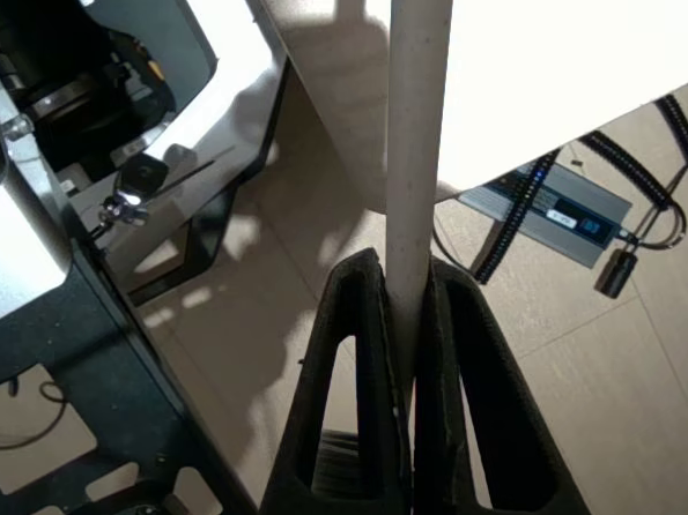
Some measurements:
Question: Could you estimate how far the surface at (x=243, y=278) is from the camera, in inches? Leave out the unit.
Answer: 42.3

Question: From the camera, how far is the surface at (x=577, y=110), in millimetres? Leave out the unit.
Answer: 244

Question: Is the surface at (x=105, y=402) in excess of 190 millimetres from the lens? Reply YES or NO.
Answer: YES.

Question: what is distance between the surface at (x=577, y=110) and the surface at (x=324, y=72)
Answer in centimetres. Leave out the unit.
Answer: 8.3

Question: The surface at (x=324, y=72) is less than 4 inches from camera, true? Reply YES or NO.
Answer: NO.

